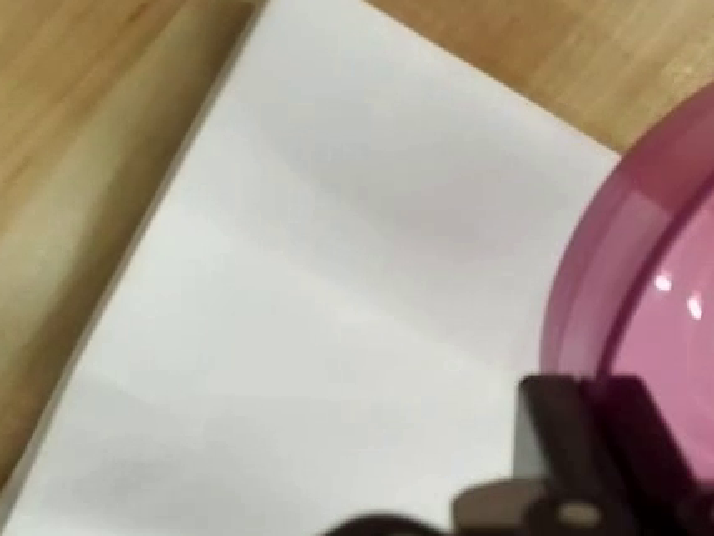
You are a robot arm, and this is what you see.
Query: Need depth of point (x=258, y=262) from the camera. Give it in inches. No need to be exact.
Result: 10 in.
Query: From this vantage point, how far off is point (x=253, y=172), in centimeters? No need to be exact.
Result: 26 cm.
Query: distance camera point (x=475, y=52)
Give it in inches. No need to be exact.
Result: 12 in.
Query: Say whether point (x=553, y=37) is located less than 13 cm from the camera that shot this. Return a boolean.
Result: False
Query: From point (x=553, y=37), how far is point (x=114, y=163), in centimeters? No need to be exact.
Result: 11 cm.
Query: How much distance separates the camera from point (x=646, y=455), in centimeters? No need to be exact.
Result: 14 cm.
